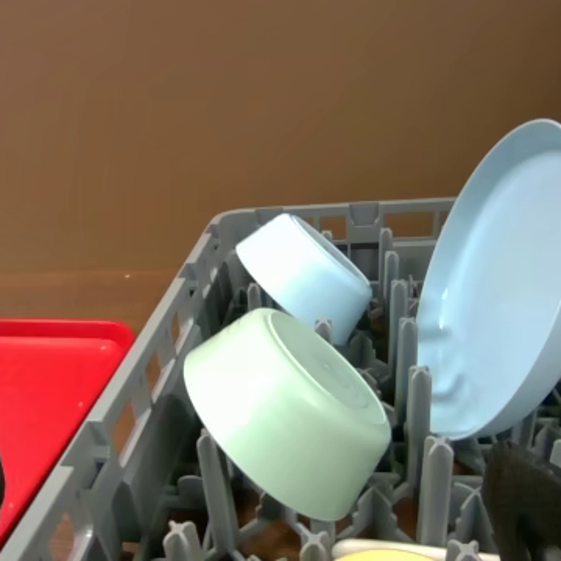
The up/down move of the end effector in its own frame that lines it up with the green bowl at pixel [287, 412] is 0.076 m down.
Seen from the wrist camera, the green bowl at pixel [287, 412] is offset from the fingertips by 0.019 m to the right.
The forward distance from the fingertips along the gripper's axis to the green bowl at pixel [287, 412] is 0.108 m.
